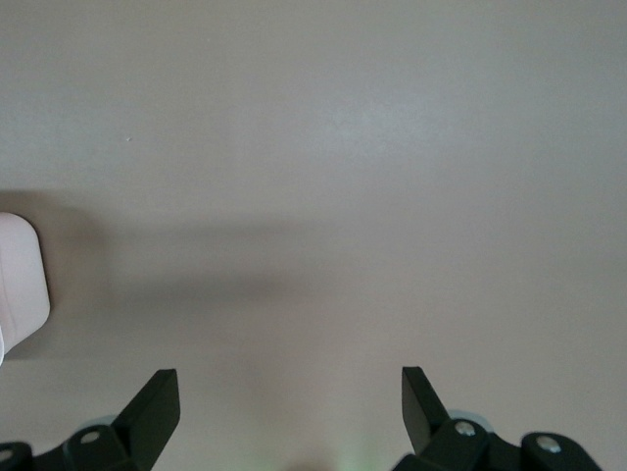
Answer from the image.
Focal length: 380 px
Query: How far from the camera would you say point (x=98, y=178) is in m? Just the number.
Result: 0.574
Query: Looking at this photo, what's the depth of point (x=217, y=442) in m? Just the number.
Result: 0.657
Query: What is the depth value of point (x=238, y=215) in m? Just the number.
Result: 0.584
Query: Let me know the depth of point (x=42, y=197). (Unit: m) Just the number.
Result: 0.580
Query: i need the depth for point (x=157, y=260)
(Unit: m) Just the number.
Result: 0.597
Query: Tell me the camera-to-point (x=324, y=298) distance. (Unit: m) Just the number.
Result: 0.608
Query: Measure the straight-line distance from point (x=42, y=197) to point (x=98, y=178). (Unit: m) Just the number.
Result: 0.095
